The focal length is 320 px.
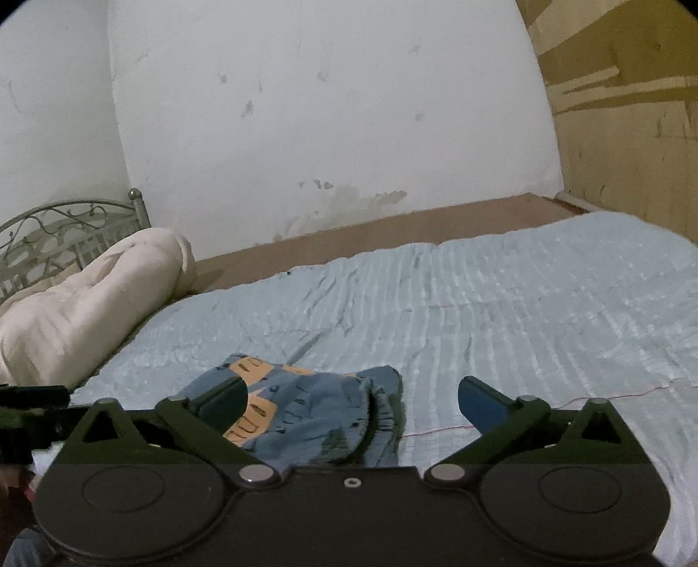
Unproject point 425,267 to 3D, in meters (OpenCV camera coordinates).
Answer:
(0.121, -0.055, 0.533)

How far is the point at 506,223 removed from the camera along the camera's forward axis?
88.3 cm

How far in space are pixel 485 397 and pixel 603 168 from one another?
114.9 centimetres

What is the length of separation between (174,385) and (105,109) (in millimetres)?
2129

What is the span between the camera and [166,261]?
2.982 feet

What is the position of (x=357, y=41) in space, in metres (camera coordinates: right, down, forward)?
(0.020, -1.159, 1.123)

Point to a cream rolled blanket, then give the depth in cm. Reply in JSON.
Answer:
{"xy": [87, 296], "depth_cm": 61.4}

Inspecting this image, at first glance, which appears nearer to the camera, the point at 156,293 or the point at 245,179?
the point at 156,293

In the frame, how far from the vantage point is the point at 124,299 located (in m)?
0.675

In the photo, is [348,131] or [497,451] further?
[348,131]

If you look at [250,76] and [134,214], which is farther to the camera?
[134,214]

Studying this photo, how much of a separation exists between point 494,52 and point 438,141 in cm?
52.7

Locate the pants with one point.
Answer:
(314, 405)

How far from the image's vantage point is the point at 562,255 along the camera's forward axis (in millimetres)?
435

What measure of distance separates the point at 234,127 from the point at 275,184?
0.385 m

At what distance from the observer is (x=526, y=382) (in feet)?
0.777

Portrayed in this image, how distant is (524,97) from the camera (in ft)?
3.524

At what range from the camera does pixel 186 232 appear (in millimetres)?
1727

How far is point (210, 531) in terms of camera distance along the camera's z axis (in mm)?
38
